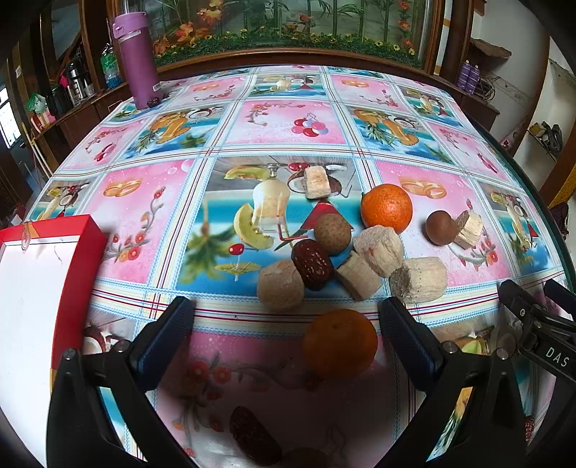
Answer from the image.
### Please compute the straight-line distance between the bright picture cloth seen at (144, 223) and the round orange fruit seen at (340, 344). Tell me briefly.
I get 15.4 cm.

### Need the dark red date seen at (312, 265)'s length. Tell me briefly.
About 2.6 cm.

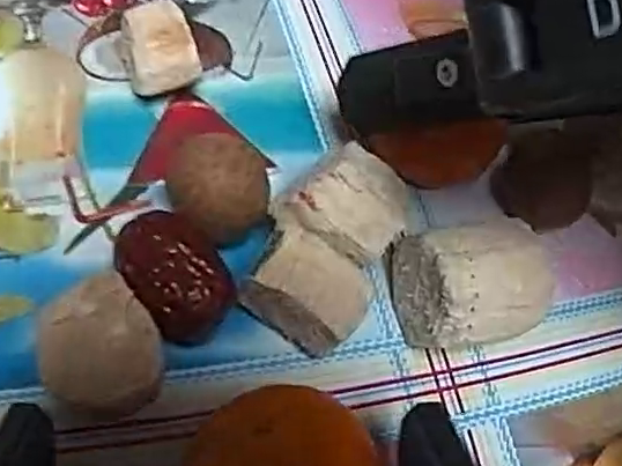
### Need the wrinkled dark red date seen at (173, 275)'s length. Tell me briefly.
About 2.6 cm.

